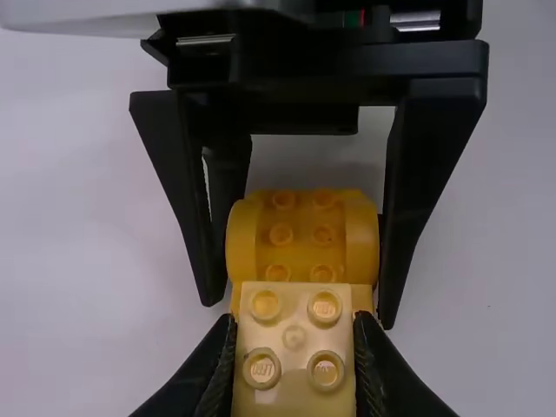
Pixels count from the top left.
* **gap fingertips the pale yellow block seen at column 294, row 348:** 0.7cm
